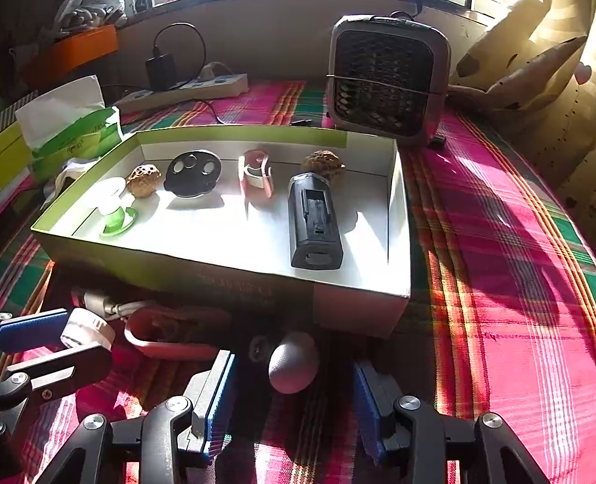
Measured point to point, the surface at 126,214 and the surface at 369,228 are 17.6 centimeters apart.
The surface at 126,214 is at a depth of 19.1 centimeters.
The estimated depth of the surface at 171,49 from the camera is 50.2 centimeters.
